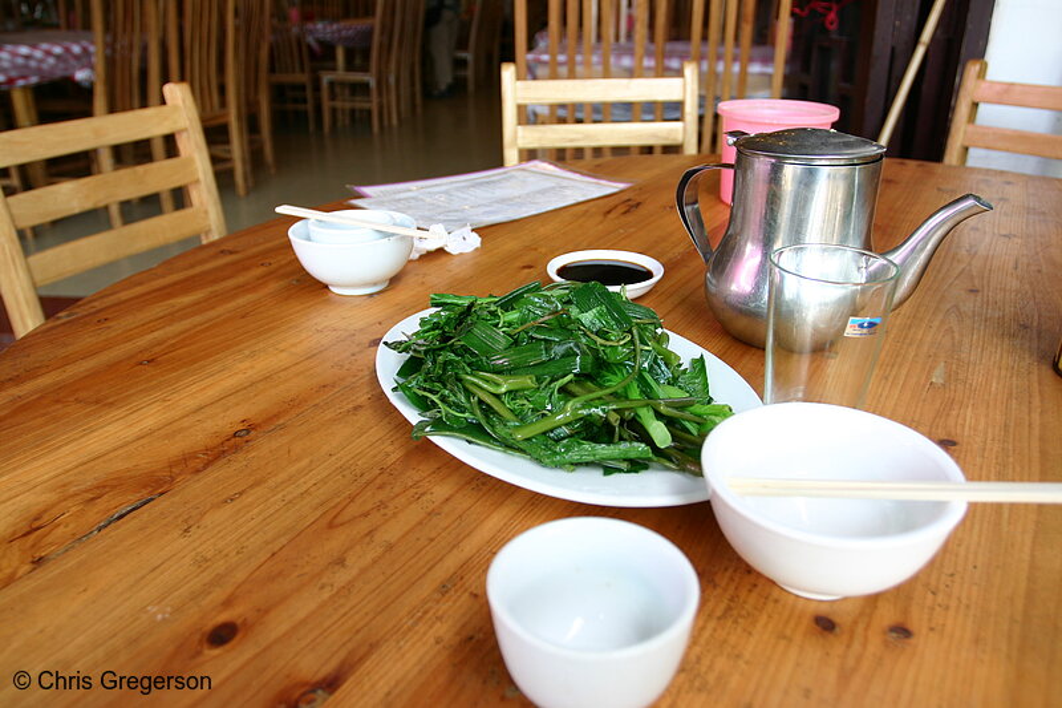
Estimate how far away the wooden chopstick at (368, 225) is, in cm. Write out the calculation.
Edge pixels: (275, 207), (441, 236)
Physical size ≈ 21.8 cm
Size in pixels = √((441 - 275)² + (236 - 207)²) = 169 px
Focal length ≈ 750 px
Distance = focal length × physical size / size in pixels = 750 × 21.8 / 169 = 96.7 cm
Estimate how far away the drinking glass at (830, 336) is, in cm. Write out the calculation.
Edge pixels: (830, 244), (830, 404)
Physical size ≈ 14.3 cm
Size in pixels = 404 - 244 = 160 px
Distance = focal length × physical size / size in pixels = 750 × 14.3 / 160 = 67.0 cm
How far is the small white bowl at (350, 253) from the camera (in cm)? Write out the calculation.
Edge pixels: (290, 244), (414, 244)
Physical size ≈ 16.0 cm
Size in pixels = 414 - 290 = 124 px
Distance = focal length × physical size / size in pixels = 750 × 16.0 / 124 = 96.8 cm
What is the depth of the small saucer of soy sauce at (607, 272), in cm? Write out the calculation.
Edge pixels: (555, 258), (659, 282)
Physical size ≈ 14.2 cm
Size in pixels = √((659 - 555)² + (282 - 258)²) = 107 px
Distance = focal length × physical size / size in pixels = 750 × 14.2 / 107 = 99.5 cm
